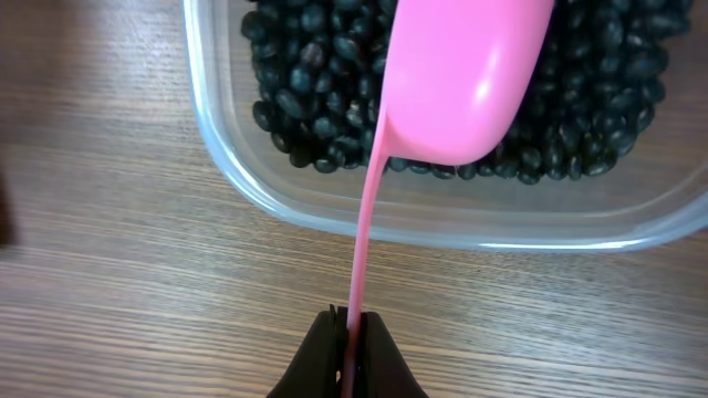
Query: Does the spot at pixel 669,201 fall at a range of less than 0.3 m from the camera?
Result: yes
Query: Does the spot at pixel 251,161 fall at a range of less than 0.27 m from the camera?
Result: yes
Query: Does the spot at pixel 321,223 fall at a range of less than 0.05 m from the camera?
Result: no
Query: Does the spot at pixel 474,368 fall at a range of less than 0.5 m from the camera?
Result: yes
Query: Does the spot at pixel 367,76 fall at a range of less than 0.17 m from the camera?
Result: yes
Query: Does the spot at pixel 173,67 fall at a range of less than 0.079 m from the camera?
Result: no
